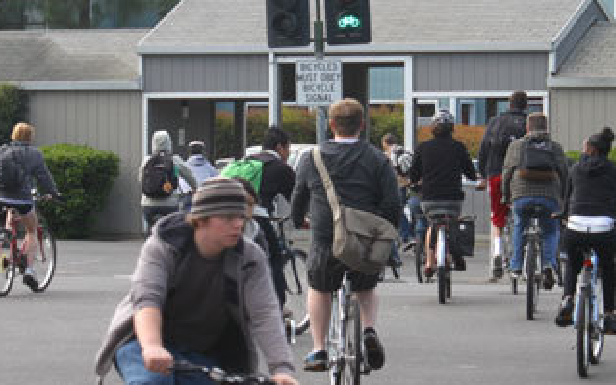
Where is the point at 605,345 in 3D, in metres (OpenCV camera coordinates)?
(2.38, 1.23, 14.16)

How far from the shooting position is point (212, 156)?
3215 cm

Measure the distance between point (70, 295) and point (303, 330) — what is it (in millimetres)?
4679

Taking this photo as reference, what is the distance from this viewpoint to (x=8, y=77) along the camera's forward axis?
31435 millimetres

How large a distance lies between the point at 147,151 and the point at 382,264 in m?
19.2

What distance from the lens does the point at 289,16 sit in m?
18.7

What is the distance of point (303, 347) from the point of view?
14119 millimetres

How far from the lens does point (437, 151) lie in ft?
55.2

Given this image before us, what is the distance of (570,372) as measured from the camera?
12547mm

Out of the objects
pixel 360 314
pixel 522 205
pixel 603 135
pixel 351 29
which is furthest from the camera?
pixel 351 29

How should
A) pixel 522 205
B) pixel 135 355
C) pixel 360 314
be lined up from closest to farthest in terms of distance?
pixel 135 355 < pixel 360 314 < pixel 522 205

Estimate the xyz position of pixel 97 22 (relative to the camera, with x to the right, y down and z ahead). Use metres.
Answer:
(-6.02, -4.87, 50.69)

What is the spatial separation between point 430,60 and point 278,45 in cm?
1029

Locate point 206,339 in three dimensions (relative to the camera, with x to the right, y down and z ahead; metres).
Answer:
(-0.36, 0.53, 6.39)

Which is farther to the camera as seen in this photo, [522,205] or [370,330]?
[522,205]

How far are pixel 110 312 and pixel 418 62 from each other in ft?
41.6

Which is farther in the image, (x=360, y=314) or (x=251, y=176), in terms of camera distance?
(x=251, y=176)

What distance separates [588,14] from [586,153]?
1738 centimetres

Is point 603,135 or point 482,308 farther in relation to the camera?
point 482,308

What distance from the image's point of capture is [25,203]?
18525mm

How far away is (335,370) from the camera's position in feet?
37.3

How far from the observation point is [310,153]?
11.6 metres

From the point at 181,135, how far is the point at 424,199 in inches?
560
